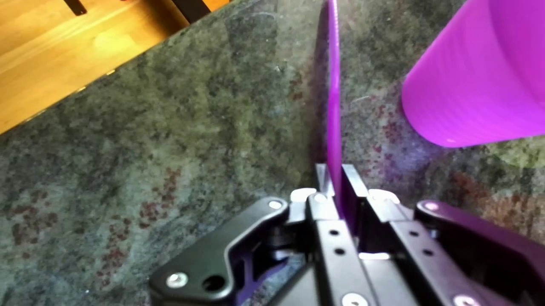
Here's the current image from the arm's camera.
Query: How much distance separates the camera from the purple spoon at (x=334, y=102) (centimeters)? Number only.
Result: 17.4
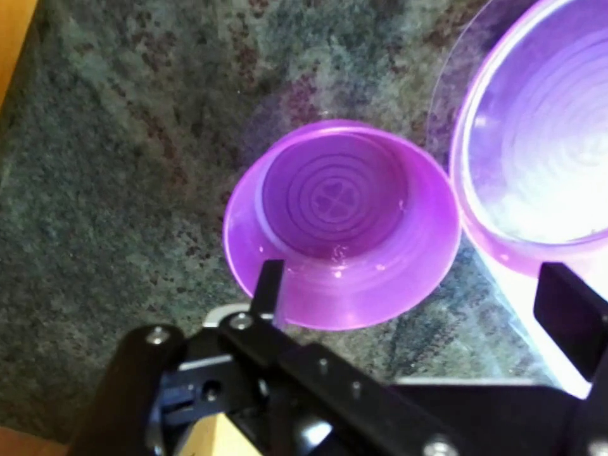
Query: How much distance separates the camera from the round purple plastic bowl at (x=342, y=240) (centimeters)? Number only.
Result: 28.6
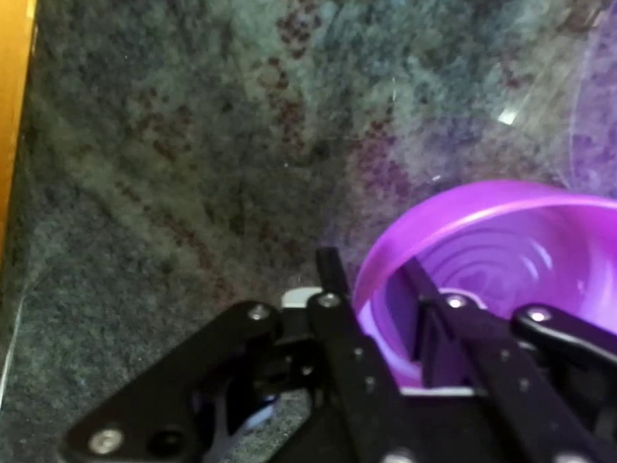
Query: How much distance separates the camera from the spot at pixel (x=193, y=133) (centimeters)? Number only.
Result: 17.2
